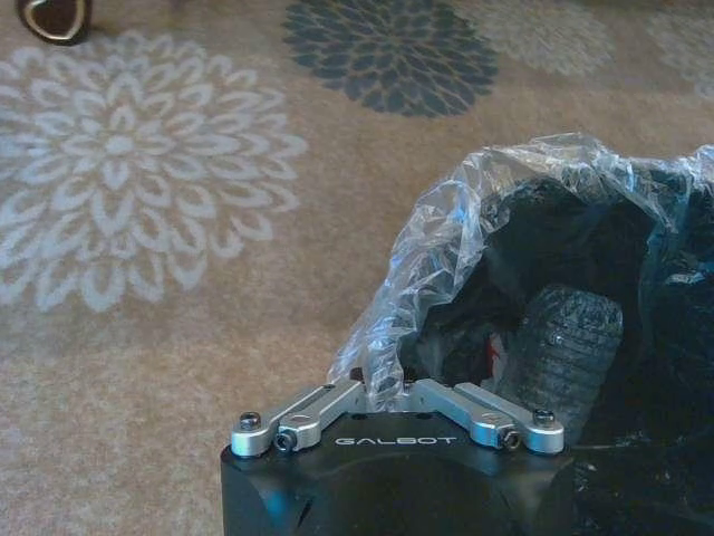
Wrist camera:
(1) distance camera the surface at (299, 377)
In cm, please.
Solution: Looks like 44.0 cm.
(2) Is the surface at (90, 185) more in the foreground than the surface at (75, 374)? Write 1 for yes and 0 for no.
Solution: 0
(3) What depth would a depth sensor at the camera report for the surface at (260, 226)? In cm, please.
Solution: Around 51.9 cm.
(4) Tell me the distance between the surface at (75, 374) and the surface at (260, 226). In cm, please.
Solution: Straight line: 23.9 cm.
